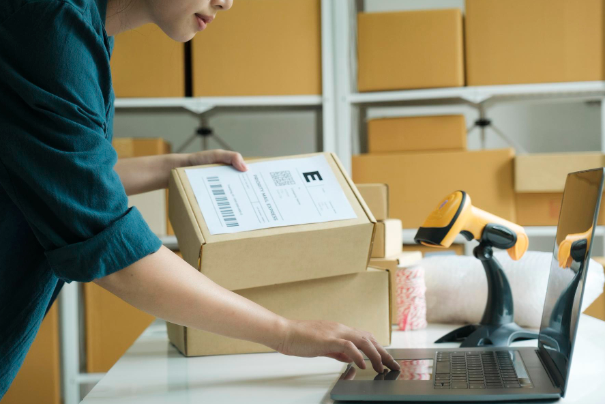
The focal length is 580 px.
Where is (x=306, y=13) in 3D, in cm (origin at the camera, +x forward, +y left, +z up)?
(192, -1, 62)

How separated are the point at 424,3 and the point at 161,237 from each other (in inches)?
57.7

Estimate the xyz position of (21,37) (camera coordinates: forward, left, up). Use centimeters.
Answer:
(51, 25, 15)

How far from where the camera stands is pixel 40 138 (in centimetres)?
51

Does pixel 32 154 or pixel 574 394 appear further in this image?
pixel 574 394

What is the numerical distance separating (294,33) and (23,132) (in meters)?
1.50

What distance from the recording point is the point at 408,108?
2376mm

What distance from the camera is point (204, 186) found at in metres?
0.87

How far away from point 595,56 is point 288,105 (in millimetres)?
984

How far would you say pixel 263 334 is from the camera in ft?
2.13

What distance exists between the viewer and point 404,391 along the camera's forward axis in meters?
0.63

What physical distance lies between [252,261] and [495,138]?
70.8 inches

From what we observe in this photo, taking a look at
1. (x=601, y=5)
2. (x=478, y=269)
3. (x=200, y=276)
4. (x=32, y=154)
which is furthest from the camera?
(x=601, y=5)

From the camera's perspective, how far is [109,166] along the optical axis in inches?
21.5

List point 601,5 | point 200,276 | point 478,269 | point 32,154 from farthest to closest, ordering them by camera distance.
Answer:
point 601,5
point 478,269
point 200,276
point 32,154

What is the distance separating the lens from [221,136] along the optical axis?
2.45m

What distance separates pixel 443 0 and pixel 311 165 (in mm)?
1786

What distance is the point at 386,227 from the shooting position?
1081 millimetres

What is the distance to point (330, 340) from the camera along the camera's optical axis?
67cm

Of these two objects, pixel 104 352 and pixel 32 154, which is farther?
pixel 104 352

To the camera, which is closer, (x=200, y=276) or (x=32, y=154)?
(x=32, y=154)

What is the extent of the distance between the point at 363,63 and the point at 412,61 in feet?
0.53

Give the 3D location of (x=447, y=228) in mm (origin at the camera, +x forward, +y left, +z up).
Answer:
(872, -218, -40)
